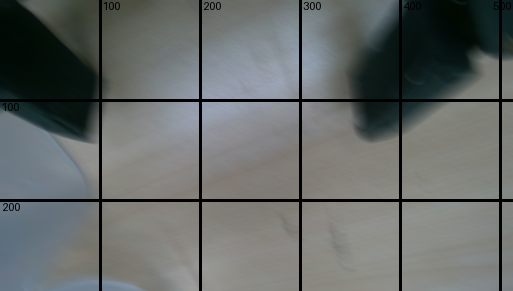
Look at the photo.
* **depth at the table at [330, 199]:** 0.121 m
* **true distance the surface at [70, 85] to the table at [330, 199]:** 0.107 m
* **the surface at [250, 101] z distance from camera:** 0.100 m
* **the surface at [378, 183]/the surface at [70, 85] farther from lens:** the surface at [378, 183]
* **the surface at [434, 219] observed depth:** 0.126 m
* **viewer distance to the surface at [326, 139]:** 0.108 m
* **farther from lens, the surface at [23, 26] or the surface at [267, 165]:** the surface at [267, 165]
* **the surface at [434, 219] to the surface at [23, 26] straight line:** 0.168 m
